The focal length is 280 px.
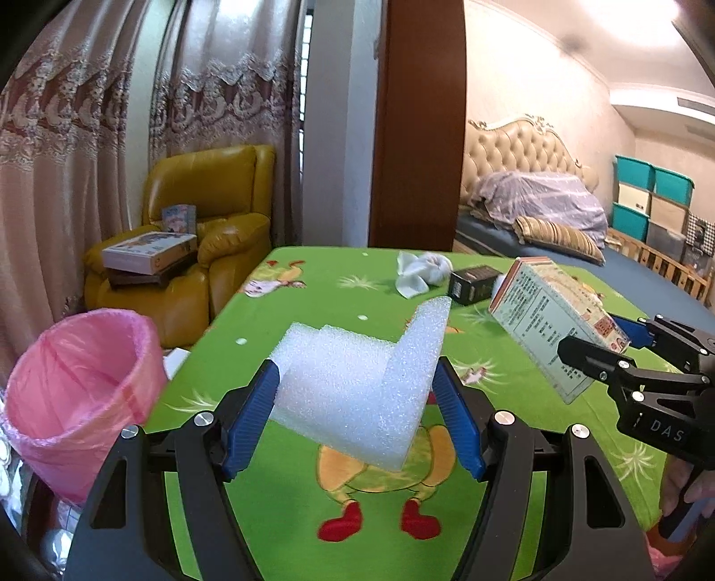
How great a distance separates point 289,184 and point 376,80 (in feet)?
3.593

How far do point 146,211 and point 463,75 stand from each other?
173.4 centimetres

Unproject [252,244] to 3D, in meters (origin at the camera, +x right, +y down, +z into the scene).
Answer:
(-0.425, -0.197, 1.018)

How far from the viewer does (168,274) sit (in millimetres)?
866

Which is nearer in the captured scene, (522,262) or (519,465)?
(519,465)

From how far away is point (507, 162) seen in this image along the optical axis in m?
1.790

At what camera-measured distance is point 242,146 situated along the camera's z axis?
132.0cm

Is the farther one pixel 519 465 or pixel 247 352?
pixel 247 352

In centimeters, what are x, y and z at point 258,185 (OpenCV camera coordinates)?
(-55.9, -60.0, 135.7)

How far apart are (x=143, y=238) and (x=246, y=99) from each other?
109.1cm

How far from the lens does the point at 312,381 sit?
107 mm

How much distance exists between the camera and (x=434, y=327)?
0.313 ft

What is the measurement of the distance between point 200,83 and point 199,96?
0.104m

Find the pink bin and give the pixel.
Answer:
(81, 398)

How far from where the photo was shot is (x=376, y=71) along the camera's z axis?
621mm

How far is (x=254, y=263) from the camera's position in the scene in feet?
3.501

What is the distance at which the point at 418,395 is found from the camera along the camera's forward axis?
8.4 cm

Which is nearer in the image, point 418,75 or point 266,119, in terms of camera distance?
point 418,75
